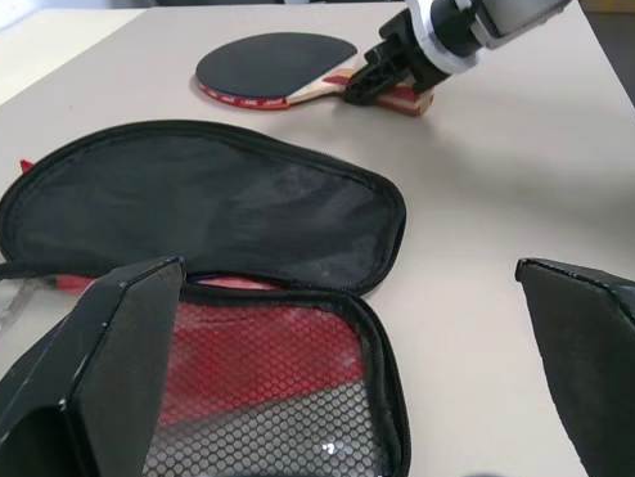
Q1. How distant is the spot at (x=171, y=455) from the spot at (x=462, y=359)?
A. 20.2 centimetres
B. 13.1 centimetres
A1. B. 13.1 centimetres

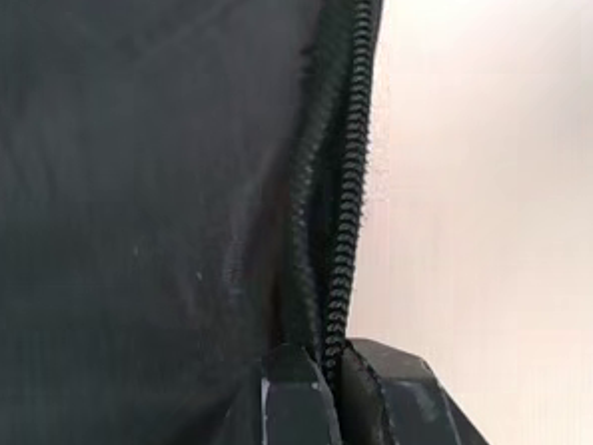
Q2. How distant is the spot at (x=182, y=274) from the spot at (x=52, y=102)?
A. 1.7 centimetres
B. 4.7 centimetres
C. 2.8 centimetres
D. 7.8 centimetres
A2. B. 4.7 centimetres

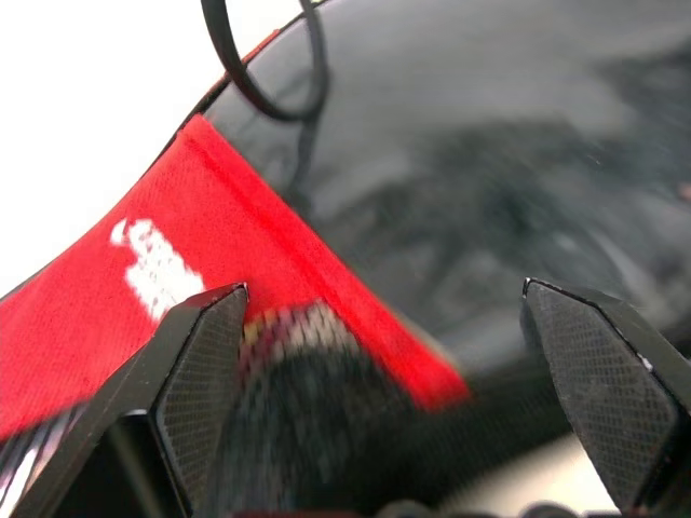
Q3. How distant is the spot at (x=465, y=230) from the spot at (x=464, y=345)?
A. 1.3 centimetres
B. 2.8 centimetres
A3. B. 2.8 centimetres

